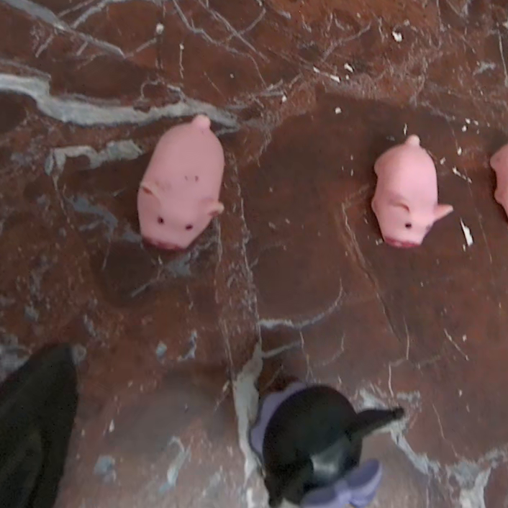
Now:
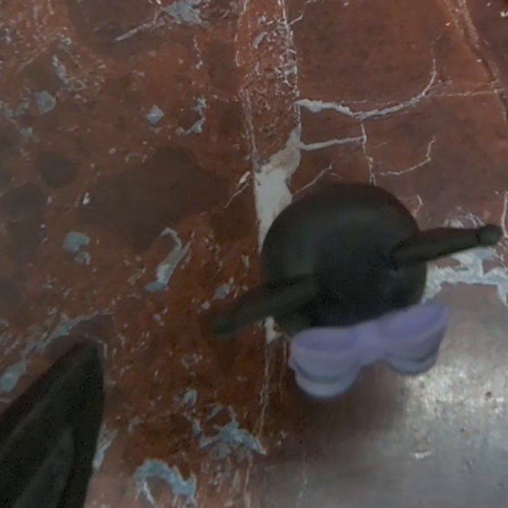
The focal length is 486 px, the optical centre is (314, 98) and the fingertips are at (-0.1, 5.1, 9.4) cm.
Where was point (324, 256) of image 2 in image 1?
[308, 442]
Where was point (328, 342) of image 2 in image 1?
[320, 499]
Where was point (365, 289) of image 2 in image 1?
[335, 459]
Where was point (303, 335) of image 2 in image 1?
[305, 498]
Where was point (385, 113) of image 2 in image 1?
[314, 321]
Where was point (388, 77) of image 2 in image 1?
[314, 295]
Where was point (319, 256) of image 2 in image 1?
[305, 442]
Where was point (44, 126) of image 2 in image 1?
[78, 373]
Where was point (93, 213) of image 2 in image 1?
[117, 437]
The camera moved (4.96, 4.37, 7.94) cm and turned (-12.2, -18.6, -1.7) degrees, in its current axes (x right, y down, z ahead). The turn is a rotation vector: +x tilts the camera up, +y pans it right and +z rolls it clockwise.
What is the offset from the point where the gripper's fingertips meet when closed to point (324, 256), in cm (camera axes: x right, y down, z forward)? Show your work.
Same point in image 1: (308, 442)
Lens distortion: small
With the camera's turn undone = (308, 442) rotated by (12.2, 18.6, 1.7) degrees = (454, 318)
Shift in x = 454 − 324 = 130 px
Pixels from centre = 454 − 314 = 140 px
Depth = (focal length × move right − pixels from centre × move ahead) ÷ shift = (486 × 4.96 − 140 × 7.94) ÷ 130 = (2410.56 − 1111.6) ÷ 130 = 1298.96 ÷ 130 = 10.0 cm
Right of the camera ≈ 0.2 cm
Down from the camera ≈ 3.0 cm
From the fingertips = (right, down, depth) − fingertips = (0.2, 3.0, 10.0) − (-0.1, 5.1, 9.4) = (0.3, -2.1, 0.6) cm
Between the fingers? maybe
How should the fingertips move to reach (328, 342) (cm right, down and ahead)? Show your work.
Same point in image 1: (320, 499)
Lens distortion: small
With the camera's turn undone = (320, 499) rotated by (12.2, 18.6, 1.7) degrees = (463, 366)
Shift in x = 463 − 328 = 135 px
Pixels from centre = 463 − 314 = 149 px
Depth = (focal length × move right − pixels from centre × move ahead) ÷ shift = (486 × 4.96 − 149 × 7.94) ÷ 135 = (2410.56 − 1183.06) ÷ 135 = 1227.5 ÷ 135 = 9.1 cm
Right of the camera ≈ 0.3 cm
Down from the camera ≈ 4.3 cm
From the fingertips = (right, down, depth) − fingertips = (0.3, 4.3, 9.1) − (-0.1, 5.1, 9.4) = (0.4, -0.8, -0.3) cm
Between the fingers? yes
